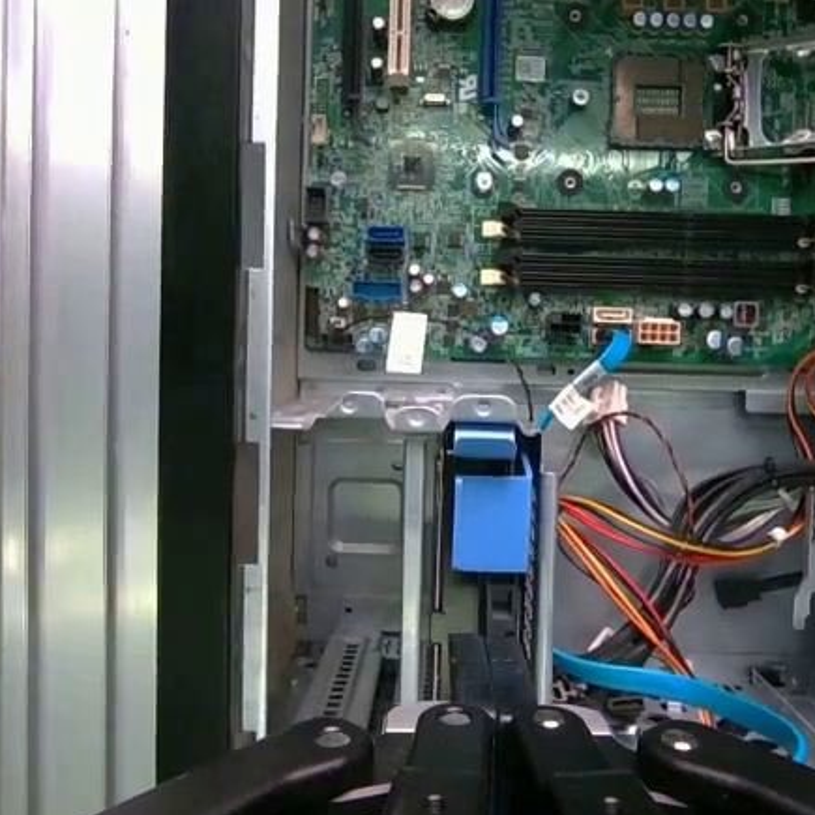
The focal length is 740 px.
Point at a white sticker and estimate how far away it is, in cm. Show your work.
Location: (409, 326)
Edge pixels: (403, 373), (409, 314)
Size in the image = sqrt((409 - 403)**2 + (373 - 314)**2) = 59 px
True size ~ 2.4 cm
Depth = focal length * true size / size in the image = 740 * 2.4 / 59 = 30.1 cm
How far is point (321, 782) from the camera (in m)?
0.10
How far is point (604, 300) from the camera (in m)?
0.34
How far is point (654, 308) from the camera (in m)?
0.34
